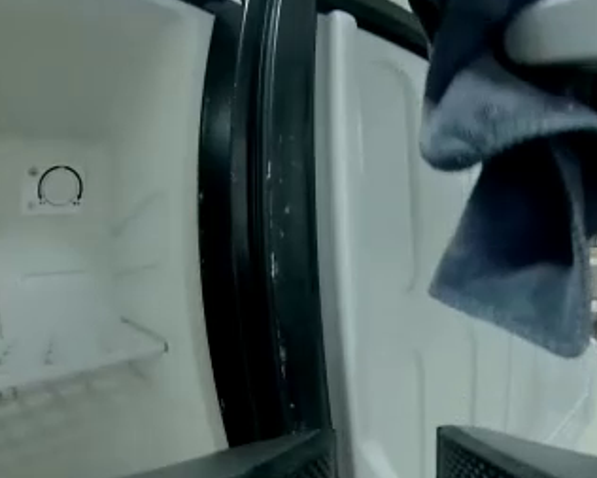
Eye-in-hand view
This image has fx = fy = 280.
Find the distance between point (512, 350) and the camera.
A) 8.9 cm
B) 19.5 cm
B
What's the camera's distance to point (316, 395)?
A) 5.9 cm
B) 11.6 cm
B
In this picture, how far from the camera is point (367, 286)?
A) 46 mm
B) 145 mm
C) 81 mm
B
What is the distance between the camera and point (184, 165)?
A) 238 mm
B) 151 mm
B
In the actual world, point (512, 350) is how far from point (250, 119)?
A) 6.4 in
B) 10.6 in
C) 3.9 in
B
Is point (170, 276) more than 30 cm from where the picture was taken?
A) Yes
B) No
B
